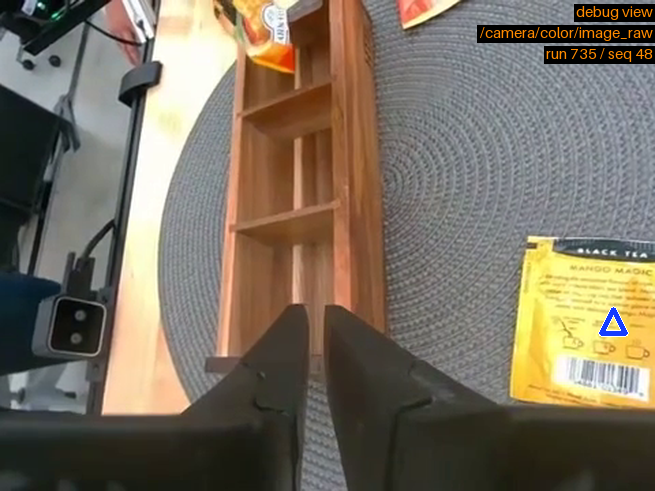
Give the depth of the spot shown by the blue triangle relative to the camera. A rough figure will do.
The z-distance from the camera to the spot shown by the blue triangle is 182 mm.

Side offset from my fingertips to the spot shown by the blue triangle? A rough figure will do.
Measured left/right from the fingertips, the spot shown by the blue triangle sits 131 mm to the right.

